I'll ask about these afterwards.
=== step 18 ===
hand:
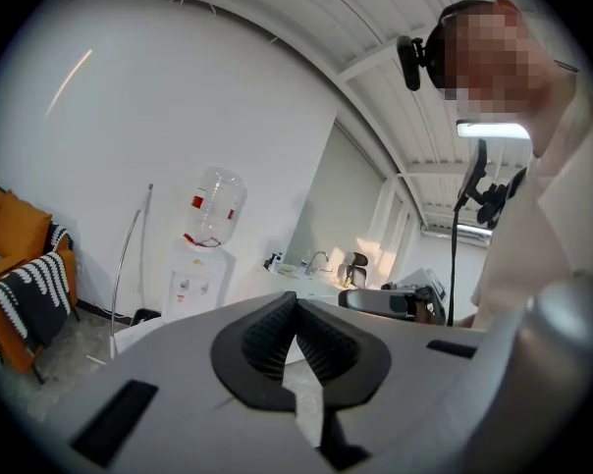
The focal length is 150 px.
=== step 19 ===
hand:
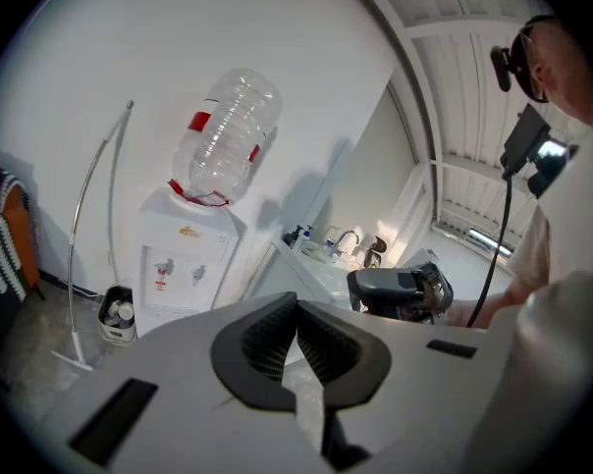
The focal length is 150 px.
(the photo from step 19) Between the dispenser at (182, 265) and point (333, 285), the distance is 24 inches.
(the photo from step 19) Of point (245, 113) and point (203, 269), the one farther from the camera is point (203, 269).
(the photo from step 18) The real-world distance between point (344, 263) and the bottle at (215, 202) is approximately 74 inches.
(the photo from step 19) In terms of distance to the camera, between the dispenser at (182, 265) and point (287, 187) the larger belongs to point (287, 187).
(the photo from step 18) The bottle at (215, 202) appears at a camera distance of 28 inches.
